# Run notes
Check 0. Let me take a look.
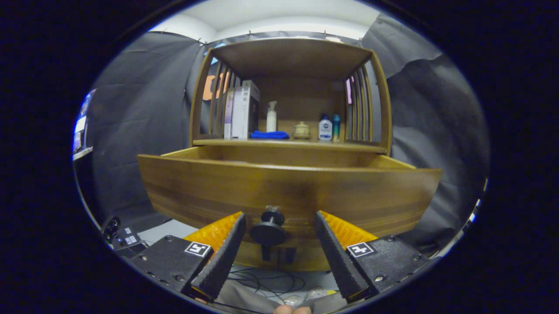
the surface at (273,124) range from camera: 23.4 inches
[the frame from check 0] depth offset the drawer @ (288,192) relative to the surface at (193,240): 2.7 inches
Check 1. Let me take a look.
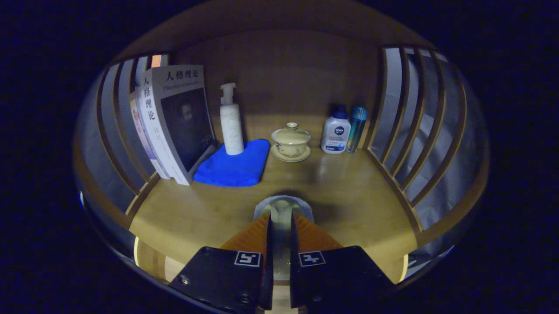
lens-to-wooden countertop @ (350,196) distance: 8.4 inches
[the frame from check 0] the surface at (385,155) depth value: 11.6 inches
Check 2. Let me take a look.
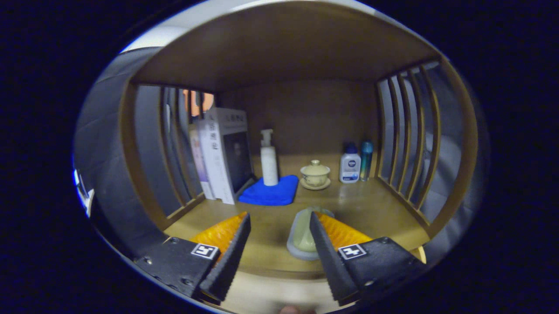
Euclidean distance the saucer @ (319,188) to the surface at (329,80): 14.4 inches
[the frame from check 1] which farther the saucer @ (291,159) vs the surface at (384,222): The saucer @ (291,159)
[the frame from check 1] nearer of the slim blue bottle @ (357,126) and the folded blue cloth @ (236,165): The folded blue cloth
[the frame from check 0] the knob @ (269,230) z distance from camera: 4.7 inches
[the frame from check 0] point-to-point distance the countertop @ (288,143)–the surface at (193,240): 10.9 inches
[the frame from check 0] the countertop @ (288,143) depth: 12.3 inches
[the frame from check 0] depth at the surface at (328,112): 24.0 inches
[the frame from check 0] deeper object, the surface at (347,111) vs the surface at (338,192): The surface at (347,111)
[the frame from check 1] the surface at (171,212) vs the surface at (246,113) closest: The surface at (171,212)
